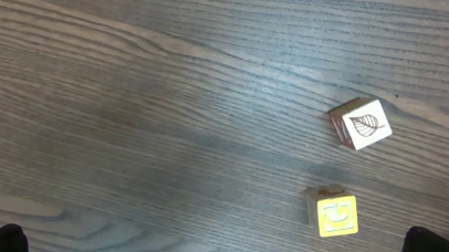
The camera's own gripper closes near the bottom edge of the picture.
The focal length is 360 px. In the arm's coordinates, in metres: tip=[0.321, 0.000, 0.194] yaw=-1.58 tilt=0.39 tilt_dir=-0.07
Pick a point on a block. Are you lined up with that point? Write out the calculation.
Block: at (358, 118)
Where the gripper would land: (201, 144)
Error right in the image ≈ 0.117 m
Error up in the image ≈ 0.024 m
Image right, in the arm's axes = (cos(yaw), sin(yaw)) = (cos(-1.58), sin(-1.58)) = (-0.009, -1.000)
Image up, in the arm's axes = (-sin(yaw), cos(yaw)) = (1.000, -0.009)
Move = error right × image right + error up × image up = 0.117 × (-0.009, -1.000) + 0.024 × (1.000, -0.009) = (0.023, -0.117) m
Target = tip + move = (0.321, 0.000) + (0.023, -0.117) = (0.344, -0.117) m
Length of the move = √(0.023² + (-0.117)²) = 0.119 m
Lined up (within 0.02 m)? 0.119 ≥ 0.02, so no
